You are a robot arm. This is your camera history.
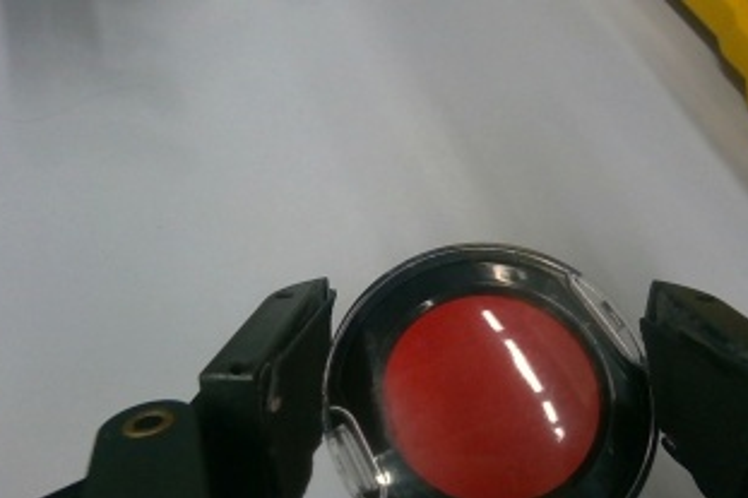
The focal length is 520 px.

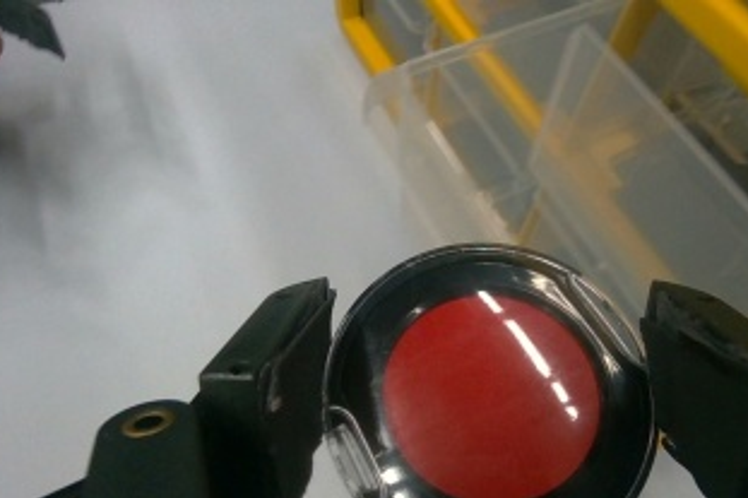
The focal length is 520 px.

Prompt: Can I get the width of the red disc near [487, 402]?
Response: 3.4cm

